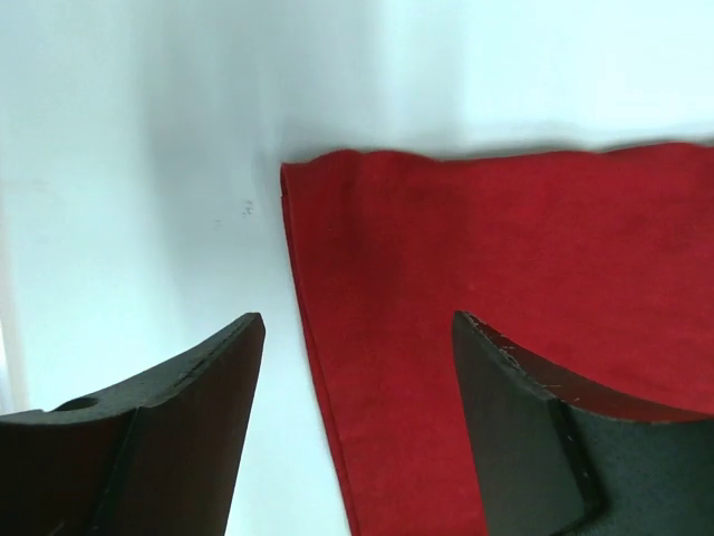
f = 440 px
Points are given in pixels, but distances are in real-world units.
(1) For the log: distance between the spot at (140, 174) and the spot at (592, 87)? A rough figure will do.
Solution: About 187 millimetres.
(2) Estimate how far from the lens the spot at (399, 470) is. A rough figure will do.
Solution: About 213 millimetres.
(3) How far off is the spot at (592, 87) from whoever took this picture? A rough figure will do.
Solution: About 172 millimetres.
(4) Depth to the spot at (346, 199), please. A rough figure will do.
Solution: About 180 millimetres.
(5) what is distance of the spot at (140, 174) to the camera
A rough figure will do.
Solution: About 180 millimetres.
